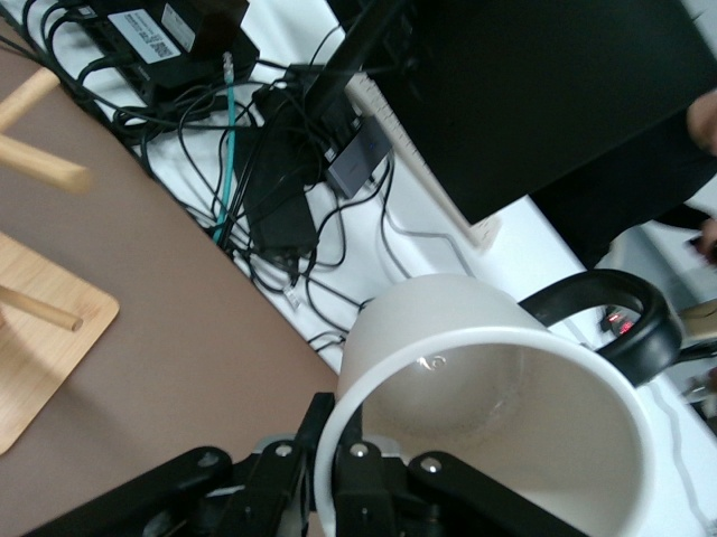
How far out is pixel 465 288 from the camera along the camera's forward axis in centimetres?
15.3

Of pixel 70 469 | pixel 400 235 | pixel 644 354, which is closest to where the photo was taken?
pixel 644 354

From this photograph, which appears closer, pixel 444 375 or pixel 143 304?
pixel 444 375

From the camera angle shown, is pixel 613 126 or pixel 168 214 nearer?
pixel 613 126

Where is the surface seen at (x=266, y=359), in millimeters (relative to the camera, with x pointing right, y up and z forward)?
(-116, -104, 523)

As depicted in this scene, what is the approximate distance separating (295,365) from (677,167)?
1.017 meters

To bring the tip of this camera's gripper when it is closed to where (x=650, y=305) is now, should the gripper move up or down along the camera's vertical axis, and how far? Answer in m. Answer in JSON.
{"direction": "up", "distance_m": 0.052}

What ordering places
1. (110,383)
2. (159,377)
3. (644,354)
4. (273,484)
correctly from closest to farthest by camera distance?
(273,484) → (644,354) → (110,383) → (159,377)

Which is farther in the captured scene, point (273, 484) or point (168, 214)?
point (168, 214)

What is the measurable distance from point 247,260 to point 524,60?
1.339 ft

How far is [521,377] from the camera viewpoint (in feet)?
0.614

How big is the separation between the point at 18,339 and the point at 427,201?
2.171ft

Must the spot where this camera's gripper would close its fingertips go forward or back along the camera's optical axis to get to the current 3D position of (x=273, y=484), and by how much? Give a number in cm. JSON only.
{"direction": "back", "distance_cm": 6.4}

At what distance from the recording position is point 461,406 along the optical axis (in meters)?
0.199

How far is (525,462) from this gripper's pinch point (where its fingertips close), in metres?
0.077

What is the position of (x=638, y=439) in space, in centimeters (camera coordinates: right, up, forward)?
(8.0, -4.8, 12.5)

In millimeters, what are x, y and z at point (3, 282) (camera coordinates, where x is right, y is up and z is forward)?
(-328, -8, 394)

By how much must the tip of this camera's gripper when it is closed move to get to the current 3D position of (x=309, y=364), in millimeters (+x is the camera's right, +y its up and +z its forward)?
(-57, -54, 391)

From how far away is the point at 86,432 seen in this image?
0.394m

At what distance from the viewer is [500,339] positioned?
0.370 ft

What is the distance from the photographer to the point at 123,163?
511mm

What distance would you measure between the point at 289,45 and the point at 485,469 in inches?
31.07

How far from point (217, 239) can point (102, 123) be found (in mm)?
190

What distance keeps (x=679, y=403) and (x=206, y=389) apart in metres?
1.315

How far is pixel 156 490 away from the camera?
0.101m

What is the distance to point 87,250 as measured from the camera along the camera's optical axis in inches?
17.88

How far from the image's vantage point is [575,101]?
0.479 m
